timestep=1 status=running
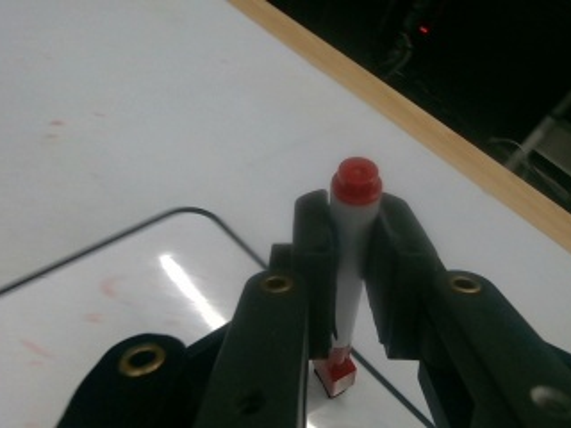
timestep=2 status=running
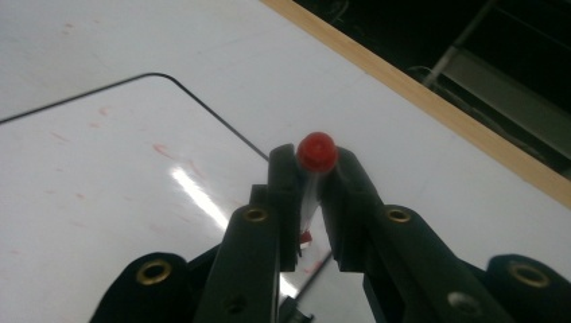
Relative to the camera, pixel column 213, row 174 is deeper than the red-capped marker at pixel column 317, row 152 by 4.4 in.
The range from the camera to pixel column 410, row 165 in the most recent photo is 10.5 in.
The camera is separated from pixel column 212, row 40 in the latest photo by 12.1 in.
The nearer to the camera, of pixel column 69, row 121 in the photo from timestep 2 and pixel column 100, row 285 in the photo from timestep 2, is pixel column 100, row 285 in the photo from timestep 2.
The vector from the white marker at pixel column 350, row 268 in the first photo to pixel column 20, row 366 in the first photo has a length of 5.0 in.
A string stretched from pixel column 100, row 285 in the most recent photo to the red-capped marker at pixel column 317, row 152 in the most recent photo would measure 5.1 in.
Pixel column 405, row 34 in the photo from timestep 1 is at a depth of 63.2 in.
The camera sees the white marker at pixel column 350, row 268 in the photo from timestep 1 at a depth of 3.8 in.
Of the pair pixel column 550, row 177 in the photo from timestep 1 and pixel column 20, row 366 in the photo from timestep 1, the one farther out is pixel column 550, row 177 in the photo from timestep 1.
